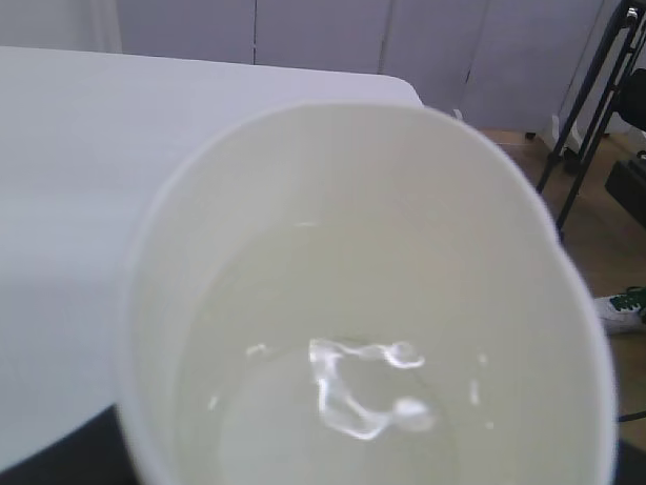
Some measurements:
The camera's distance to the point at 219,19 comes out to 1.34 meters.
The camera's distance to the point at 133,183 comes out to 0.33 meters.
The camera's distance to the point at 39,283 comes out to 0.26 meters.
